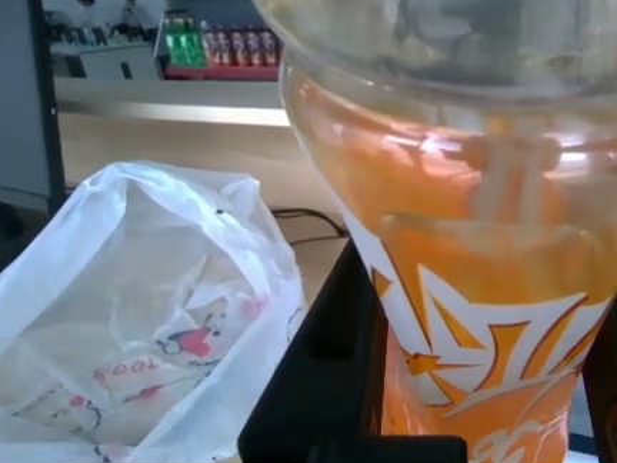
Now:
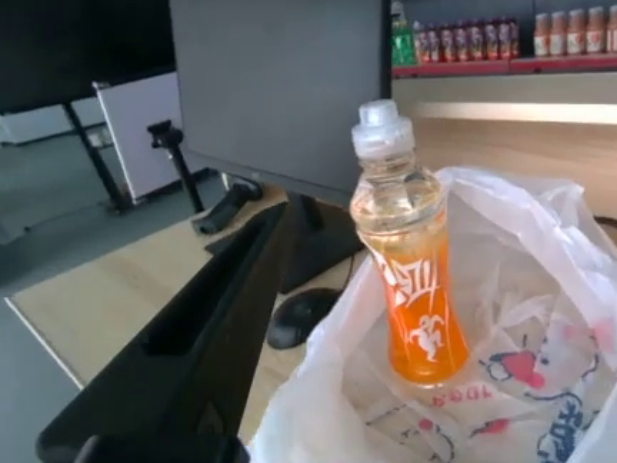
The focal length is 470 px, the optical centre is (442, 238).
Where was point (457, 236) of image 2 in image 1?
[146, 229]
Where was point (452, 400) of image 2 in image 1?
[114, 374]
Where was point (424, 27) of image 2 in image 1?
[213, 28]
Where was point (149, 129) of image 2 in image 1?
out of view
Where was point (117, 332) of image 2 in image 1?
out of view
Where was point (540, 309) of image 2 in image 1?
[228, 290]
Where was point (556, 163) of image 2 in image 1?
[274, 163]
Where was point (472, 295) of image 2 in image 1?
[166, 284]
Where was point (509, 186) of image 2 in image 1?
[173, 179]
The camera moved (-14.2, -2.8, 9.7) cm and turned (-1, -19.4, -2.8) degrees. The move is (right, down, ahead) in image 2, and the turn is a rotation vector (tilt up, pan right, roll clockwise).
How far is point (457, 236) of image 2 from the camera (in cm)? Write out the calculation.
Match in image 1: (146, 229)
Lens distortion: small
With the camera's turn undone = (146, 229) rotated by (1, 19.4, 2.8) degrees = (336, 213)
Parallax in x = 336 - 457 = -121 px
Pixels from centre = 336 - 442 = -106 px
Depth = (focal length * move right - pixels from centre * move ahead) / parallax = (470 * (-14.2) - (-106) * 9.7) / (-121) = (-6674 - (-1028.2)) / (-121) = -5645.8 / (-121) = 46.7 cm
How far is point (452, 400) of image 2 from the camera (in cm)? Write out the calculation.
Match in image 1: (114, 374)
Lens distortion: small
With the camera's turn undone = (114, 374) rotated by (1, 19.4, 2.8) degrees = (308, 335)
Parallax in x = 308 - 452 = -144 px
Pixels from centre = 308 - 442 = -134 px
Depth = (focal length * move right - pixels from centre * move ahead) / parallax = (470 * (-14.2) - (-134) * 9.7) / (-144) = (-6674 - (-1299.8)) / (-144) = -5374.2 / (-144) = 37.3 cm
